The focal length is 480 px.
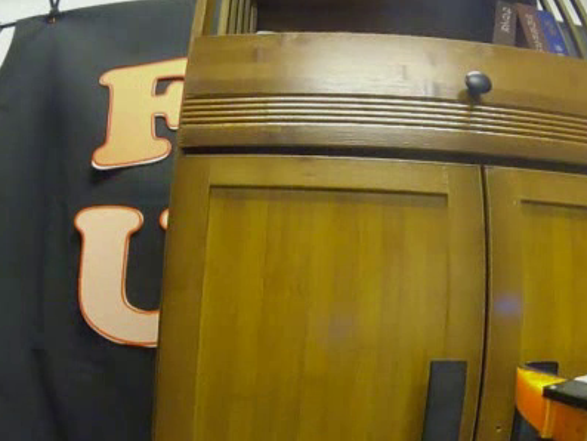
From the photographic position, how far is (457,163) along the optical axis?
424 millimetres

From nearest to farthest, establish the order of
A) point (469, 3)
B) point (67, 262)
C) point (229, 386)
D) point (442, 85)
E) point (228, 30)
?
point (229, 386)
point (442, 85)
point (228, 30)
point (469, 3)
point (67, 262)

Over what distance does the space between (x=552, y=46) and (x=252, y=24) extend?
54.8 cm

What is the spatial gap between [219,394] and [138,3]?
1.153m

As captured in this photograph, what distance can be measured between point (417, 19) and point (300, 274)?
2.490 ft

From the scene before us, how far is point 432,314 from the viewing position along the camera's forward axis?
395 mm

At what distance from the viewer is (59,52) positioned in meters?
1.072

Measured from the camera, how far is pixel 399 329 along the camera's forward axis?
0.393m

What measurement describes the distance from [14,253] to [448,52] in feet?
3.163

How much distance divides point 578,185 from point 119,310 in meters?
0.824

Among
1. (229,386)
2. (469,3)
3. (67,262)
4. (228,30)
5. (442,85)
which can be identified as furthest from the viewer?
(67,262)

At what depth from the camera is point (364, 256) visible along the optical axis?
0.409 m

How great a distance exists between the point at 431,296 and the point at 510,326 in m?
0.081

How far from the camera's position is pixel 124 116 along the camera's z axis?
99.1 cm

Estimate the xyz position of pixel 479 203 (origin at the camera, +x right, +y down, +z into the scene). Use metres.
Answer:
(0.172, -0.021, 0.413)

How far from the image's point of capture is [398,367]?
0.385 meters

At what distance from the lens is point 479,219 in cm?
40.9

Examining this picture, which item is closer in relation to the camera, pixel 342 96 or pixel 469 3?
pixel 342 96

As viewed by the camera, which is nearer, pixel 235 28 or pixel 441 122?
pixel 441 122

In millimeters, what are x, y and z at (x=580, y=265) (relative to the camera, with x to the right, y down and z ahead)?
(272, 38, 386)

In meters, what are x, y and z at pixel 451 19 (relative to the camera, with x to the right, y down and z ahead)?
(0.341, -0.482, 0.878)

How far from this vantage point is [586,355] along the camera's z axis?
0.362 m

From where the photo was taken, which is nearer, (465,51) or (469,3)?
(465,51)
